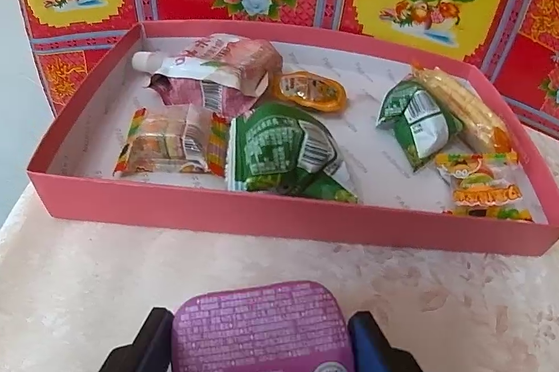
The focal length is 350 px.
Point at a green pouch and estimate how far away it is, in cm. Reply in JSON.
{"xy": [291, 156], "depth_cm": 13.8}
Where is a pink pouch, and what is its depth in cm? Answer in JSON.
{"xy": [217, 76], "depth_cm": 17.8}
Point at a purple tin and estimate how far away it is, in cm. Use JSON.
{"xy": [262, 355], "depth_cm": 10.1}
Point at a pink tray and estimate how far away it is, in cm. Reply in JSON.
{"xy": [285, 213], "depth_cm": 13.9}
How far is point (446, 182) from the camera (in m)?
0.186
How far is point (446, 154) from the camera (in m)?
0.180
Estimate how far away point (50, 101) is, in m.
0.328
